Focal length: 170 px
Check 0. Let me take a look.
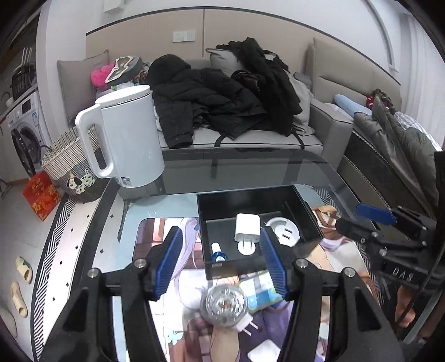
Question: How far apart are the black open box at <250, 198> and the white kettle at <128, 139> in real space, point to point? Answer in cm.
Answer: 27.4 cm

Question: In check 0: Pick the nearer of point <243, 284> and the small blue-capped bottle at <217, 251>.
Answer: point <243, 284>

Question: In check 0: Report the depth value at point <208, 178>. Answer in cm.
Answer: 42.1 cm

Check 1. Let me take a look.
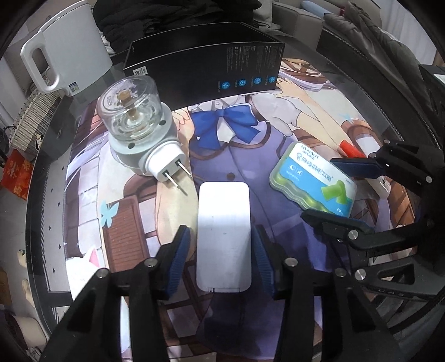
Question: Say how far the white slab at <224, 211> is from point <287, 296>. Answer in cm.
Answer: 7.7 cm

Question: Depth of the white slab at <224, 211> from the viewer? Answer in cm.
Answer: 12.7 cm

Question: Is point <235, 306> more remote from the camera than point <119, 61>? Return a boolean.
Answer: false

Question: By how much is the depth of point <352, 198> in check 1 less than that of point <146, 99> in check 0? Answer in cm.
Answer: 18.6 cm

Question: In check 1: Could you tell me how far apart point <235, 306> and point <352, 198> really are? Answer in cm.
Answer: 13.0 cm

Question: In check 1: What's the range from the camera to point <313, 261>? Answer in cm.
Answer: 11.5 cm

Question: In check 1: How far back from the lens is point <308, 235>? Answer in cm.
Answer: 12.4 cm

